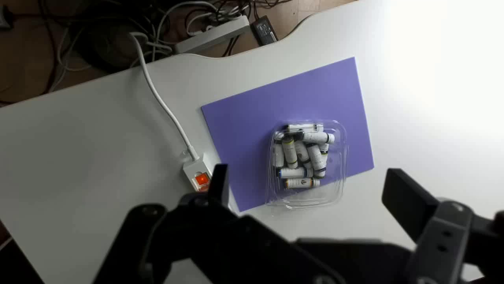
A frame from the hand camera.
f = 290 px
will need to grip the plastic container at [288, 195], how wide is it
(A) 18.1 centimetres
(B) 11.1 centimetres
(A)
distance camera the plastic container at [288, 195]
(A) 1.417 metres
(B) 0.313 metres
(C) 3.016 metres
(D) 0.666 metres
(D)
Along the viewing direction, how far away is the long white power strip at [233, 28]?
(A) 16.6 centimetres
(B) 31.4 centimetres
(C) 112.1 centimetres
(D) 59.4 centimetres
(C)
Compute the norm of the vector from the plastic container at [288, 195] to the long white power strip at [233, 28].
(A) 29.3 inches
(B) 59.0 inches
(A)
